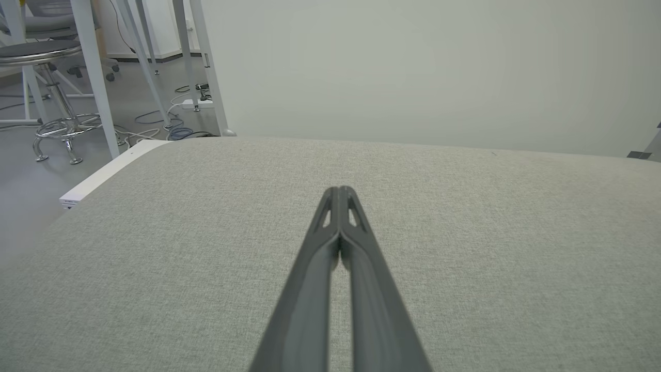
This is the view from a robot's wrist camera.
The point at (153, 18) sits 249.1 cm from the camera.
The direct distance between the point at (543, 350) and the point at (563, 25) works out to 64.2 cm.
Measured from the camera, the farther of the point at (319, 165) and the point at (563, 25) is the point at (563, 25).
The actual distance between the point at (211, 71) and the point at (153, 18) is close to 271.0 cm.
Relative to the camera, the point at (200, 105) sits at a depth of 163.8 cm.
